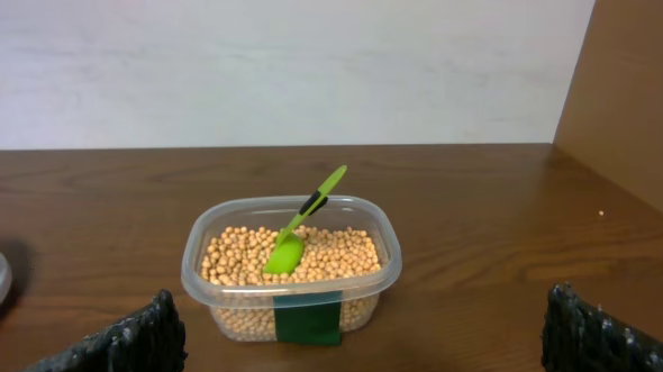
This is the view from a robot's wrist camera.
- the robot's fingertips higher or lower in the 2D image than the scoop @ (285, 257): lower
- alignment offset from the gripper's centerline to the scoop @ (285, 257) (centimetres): left: 5.9 and down: 9.8
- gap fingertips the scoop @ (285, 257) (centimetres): 21.6
